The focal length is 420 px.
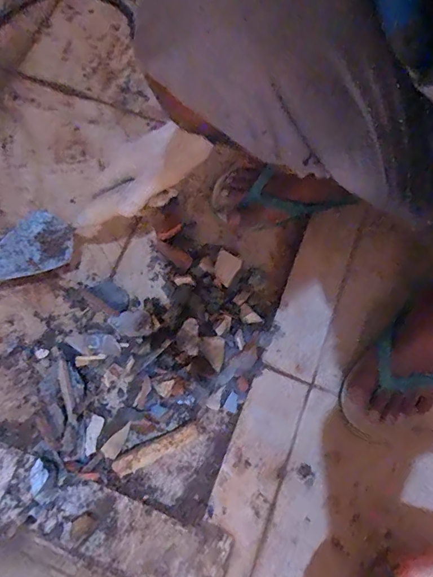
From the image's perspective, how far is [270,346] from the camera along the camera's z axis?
1.986 ft

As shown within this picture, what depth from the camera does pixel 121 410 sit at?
0.585 meters

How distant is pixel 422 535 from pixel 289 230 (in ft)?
1.473

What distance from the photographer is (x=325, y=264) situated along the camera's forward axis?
64.6cm

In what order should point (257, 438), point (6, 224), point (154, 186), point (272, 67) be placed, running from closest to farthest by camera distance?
point (272, 67) → point (154, 186) → point (257, 438) → point (6, 224)

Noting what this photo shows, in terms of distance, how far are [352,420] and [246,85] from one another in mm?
461

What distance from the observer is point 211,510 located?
0.547 m

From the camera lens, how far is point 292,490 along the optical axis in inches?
21.80

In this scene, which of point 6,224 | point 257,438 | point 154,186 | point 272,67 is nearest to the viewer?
point 272,67

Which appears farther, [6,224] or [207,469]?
[6,224]

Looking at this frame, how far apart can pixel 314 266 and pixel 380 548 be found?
385 millimetres

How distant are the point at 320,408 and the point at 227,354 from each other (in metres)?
0.149

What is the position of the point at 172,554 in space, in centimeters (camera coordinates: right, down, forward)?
(-5.5, 33.6, 52.9)

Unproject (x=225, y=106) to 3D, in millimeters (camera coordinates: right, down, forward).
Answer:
(6, -119, 273)

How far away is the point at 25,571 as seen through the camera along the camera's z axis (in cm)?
51.5

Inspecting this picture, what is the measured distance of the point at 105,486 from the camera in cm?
55.1

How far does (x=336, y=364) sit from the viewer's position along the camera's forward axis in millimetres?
598

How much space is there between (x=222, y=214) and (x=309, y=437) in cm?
35.1

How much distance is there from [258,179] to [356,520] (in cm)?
49.9

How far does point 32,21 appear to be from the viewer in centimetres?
77.2

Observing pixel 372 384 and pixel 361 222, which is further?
pixel 361 222

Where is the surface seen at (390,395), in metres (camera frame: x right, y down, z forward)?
(0.234, 0.144, 0.561)

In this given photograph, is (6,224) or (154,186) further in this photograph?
(6,224)
